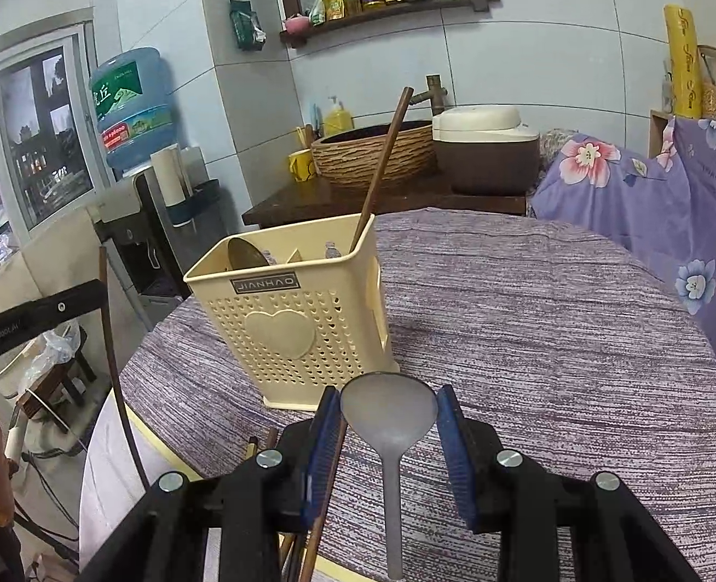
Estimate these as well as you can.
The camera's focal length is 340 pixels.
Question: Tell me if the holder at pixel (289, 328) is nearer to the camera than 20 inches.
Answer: Yes.

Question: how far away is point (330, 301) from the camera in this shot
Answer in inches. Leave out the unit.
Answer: 8.5

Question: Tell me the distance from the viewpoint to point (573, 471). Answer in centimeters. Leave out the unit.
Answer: 18.1

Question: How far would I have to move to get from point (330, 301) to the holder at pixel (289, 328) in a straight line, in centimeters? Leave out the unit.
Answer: 4.4

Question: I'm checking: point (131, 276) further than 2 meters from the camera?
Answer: No.

